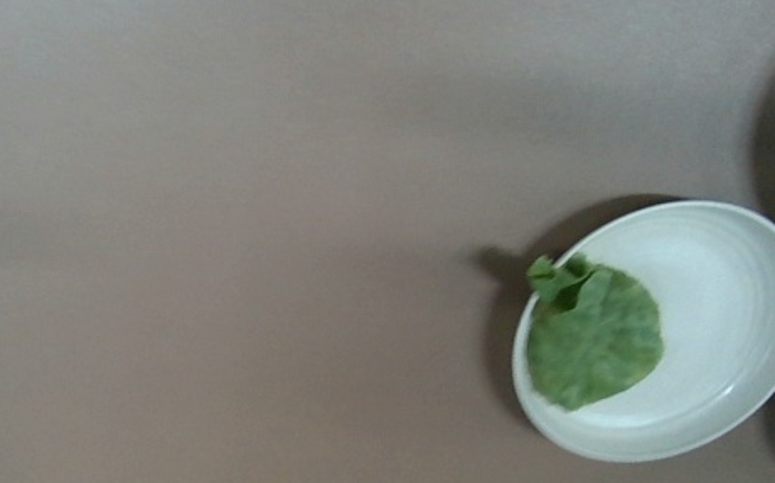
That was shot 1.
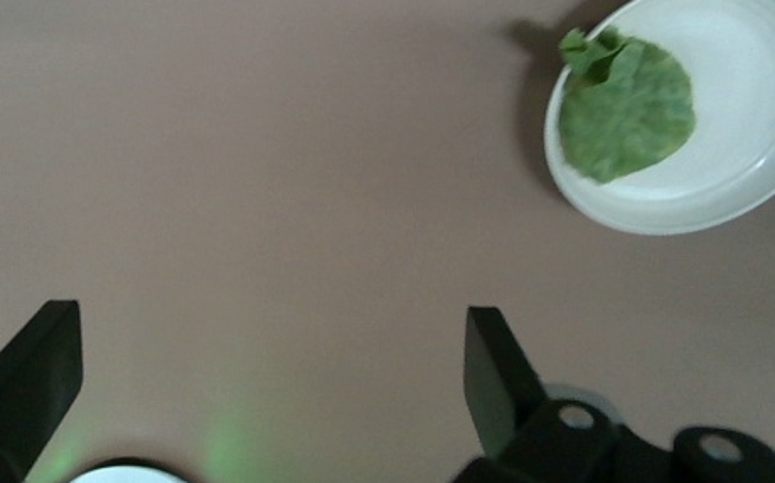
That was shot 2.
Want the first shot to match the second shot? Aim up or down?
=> down
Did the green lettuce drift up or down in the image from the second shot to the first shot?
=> down
